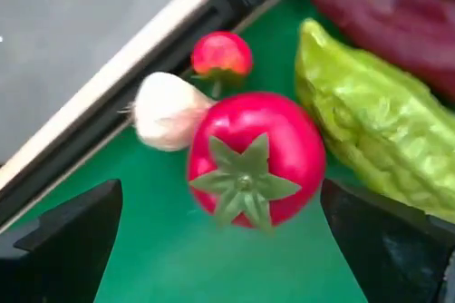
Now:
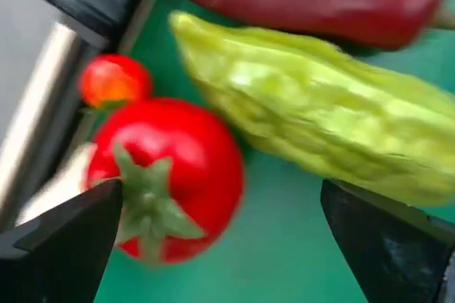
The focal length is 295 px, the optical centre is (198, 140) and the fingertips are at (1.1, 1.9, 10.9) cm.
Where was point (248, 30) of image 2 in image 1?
[362, 53]
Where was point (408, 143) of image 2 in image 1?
out of view
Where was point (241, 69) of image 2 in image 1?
[347, 82]
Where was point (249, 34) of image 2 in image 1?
[363, 57]
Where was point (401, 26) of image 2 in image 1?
out of view
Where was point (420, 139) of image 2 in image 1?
out of view
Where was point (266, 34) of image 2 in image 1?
[376, 61]
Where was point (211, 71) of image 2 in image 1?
[318, 74]
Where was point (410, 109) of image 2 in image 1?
out of view
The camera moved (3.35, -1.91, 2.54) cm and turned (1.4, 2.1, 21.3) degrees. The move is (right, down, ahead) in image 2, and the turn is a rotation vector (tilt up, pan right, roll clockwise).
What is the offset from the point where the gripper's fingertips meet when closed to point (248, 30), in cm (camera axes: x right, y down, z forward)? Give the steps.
In image 1: (362, 53)
Lens distortion: small
Corrected for the turn = (362, 53) rotated by (-1.4, -2.1, -21.3) degrees = (307, 12)
Parallax in x = 307 - 248 = 59 px
Pixels from centre = 307 - 198 = 109 px
Depth = (focal length · move right - pixels from centre · move ahead) / parallax = (295 · 3.35 - 109 · 2.54) / 59 = (988.25 - 276.86) / 59 = 711.39 / 59 = 12.1 cm
Right of the camera = (x - centre x) · depth / focal length = (248 - 198) · 12.1 / 295 = 2.1 cm
Down from the camera = (y - centre y) · depth / focal length = (30 - 140) · 12.1 / 295 = -4.5 cm
From the fingertips = (right, down, depth) - fingertips = (2.1, -4.5, 12.1) - (1.1, 1.9, 10.9) = (1.0, -6.4, 1.2) cm
Between the fingers? no
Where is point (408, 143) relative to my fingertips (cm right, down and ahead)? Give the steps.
In image 1: out of view, so can't triangulate
Estimated depth ≈ 9.8 cm
Right of the camera = (x - centre x) · depth / focal length = (408 - 198) · 9.8 / 295 = 7.0 cm
Down from the camera = (y - centre y) · depth / focal length = (143 - 140) · 9.8 / 295 = 0.1 cm
From the fingertips = (right, down, depth) - fingertips = (7.0, 0.1, 9.8) - (1.1, 1.9, 10.9) = (5.9, -1.8, -1.1) cm
Between the fingers? no
